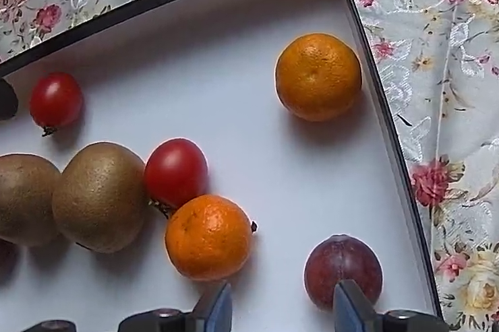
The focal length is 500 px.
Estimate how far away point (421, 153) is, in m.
0.239
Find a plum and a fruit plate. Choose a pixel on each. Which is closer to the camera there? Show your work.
Plum: at (342, 257), depth ≈ 21.2 cm
Fruit plate: at (177, 62), depth ≈ 28.1 cm
Depths: 21.2 < 28.1
Closer to the camera: plum
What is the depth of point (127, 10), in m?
0.257
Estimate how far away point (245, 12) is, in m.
0.275
